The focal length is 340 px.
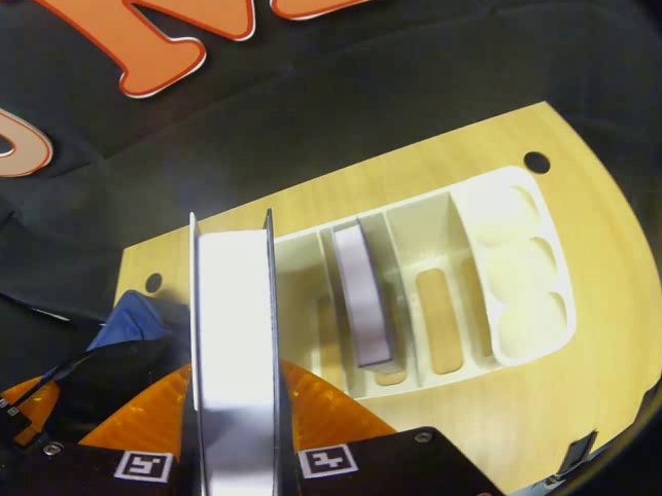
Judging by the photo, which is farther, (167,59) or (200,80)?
(200,80)

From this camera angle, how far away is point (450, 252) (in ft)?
1.631

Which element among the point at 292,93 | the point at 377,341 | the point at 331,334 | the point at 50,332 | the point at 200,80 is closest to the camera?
the point at 377,341

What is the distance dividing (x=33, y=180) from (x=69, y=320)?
526 mm

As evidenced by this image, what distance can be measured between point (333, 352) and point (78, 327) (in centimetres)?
75.6

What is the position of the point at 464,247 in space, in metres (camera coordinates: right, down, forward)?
(0.166, 0.002, 0.382)

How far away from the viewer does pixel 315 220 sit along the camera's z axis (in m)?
0.640

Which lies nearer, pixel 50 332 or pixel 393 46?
pixel 393 46

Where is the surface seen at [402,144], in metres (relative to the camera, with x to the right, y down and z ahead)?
(0.152, -0.223, 0.621)

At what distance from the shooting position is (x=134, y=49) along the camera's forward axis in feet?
0.830

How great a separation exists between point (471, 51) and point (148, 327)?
2.385 feet

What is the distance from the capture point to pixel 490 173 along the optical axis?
356 mm

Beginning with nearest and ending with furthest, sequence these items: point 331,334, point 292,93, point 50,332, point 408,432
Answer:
point 408,432, point 292,93, point 331,334, point 50,332

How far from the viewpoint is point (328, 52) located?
1.143 feet

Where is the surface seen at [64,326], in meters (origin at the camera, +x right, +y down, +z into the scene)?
(-0.742, 0.286, 0.705)

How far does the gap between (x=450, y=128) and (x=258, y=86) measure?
1.326 feet

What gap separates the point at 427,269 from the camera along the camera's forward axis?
0.510 meters

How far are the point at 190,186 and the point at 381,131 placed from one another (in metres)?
0.378

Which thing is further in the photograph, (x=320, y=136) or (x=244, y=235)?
(x=320, y=136)

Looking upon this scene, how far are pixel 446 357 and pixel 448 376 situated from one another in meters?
0.033

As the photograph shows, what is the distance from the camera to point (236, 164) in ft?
1.798

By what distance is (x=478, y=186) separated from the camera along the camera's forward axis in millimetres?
360

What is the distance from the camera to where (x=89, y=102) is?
30.2 cm
